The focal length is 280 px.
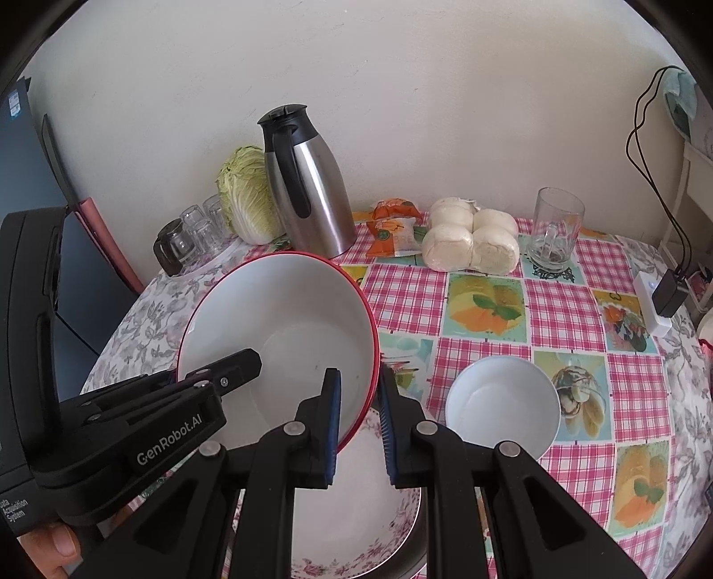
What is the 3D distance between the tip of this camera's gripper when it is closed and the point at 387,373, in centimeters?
2.1

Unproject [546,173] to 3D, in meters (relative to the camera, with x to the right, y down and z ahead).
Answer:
(0.380, -0.265, 0.397)

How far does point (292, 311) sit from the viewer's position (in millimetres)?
174

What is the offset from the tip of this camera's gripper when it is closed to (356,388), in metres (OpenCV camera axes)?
(0.000, 0.009, 0.020)

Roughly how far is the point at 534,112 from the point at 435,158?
0.23 meters

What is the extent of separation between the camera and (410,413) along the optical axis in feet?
0.29

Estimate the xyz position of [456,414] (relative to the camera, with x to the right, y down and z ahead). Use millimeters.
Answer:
(96, 102, 230)

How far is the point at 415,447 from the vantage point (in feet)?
0.24

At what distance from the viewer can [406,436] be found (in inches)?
3.06

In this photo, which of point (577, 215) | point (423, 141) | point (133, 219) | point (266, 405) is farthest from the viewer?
point (133, 219)

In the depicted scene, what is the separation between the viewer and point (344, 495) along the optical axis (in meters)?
0.23

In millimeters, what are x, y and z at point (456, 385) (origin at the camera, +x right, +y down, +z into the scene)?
(94, 73, 234)

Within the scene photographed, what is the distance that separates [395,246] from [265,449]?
1.303 feet

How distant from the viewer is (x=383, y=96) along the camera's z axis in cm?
40.0

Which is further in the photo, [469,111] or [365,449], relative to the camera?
[469,111]

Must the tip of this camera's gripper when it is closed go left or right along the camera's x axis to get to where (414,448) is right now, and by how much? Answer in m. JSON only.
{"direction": "right", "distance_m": 0.017}

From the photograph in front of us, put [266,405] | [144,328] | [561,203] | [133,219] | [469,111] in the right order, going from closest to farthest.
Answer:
[266,405] < [561,203] < [469,111] < [144,328] < [133,219]

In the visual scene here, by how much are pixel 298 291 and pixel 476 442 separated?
21.1cm

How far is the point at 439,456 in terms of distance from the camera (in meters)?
0.06

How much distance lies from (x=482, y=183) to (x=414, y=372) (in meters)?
0.41

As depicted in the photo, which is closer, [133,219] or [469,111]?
[469,111]

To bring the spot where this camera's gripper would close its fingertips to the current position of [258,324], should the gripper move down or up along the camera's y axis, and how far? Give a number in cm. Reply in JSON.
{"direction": "up", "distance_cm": 2.4}

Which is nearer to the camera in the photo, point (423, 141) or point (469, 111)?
point (469, 111)

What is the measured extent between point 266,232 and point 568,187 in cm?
64.2

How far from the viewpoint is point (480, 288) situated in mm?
367

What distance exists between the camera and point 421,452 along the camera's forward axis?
0.235 feet

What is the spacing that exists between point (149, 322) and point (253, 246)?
31.4cm
